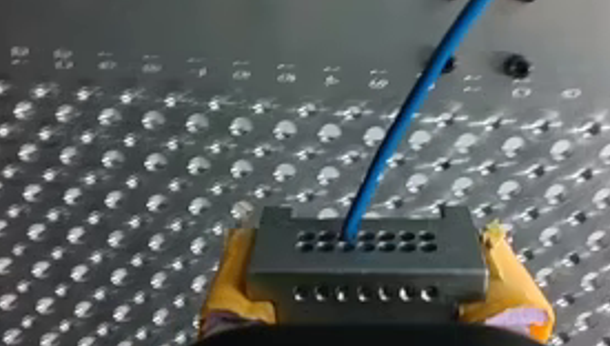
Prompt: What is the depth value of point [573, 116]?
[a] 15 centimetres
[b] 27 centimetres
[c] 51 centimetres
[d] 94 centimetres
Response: [b]

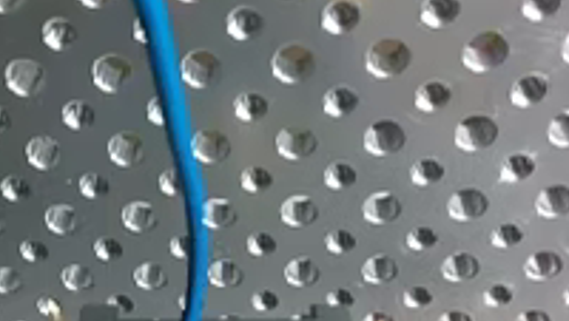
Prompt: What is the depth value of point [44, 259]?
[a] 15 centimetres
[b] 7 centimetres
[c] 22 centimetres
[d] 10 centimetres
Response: [c]

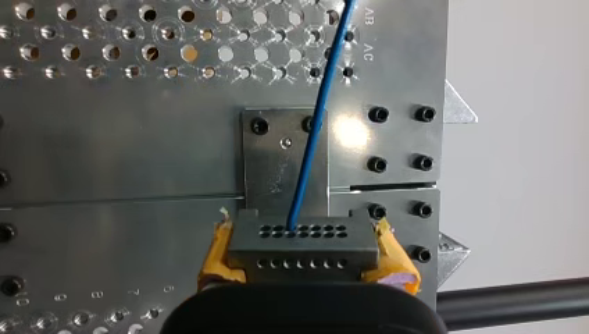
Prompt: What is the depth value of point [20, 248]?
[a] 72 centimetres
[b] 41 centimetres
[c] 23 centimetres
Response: [c]

